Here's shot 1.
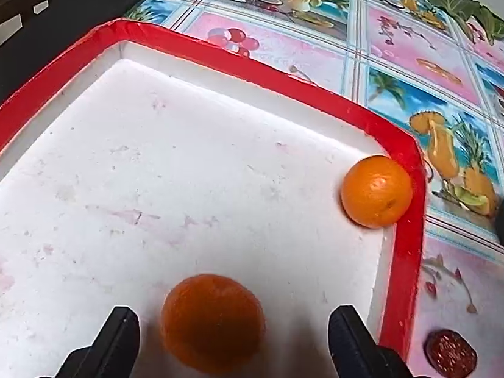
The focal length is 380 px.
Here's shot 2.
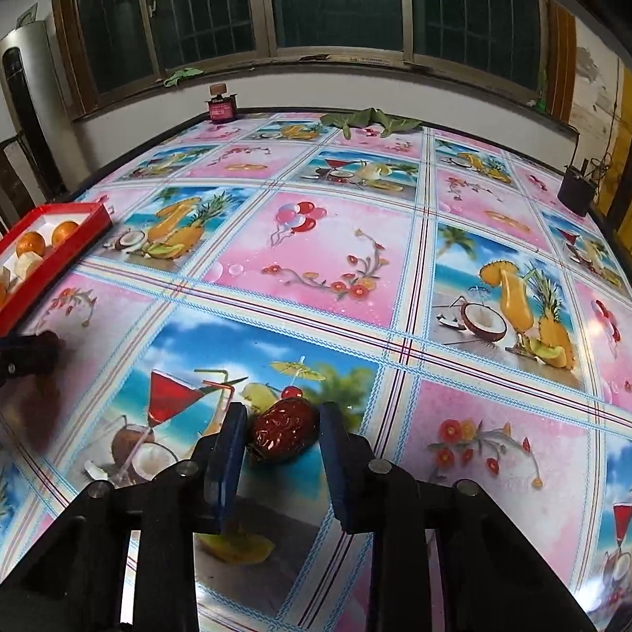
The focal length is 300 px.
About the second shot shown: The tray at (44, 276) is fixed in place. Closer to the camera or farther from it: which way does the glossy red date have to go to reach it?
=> farther
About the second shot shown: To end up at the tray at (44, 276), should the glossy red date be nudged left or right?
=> left
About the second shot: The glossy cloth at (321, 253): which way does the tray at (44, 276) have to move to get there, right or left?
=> right
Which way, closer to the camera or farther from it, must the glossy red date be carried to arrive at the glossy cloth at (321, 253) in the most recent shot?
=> farther
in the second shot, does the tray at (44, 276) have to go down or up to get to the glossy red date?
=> down
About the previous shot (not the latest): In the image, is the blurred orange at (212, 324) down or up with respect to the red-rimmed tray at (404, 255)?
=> down
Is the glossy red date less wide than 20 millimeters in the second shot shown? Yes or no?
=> No
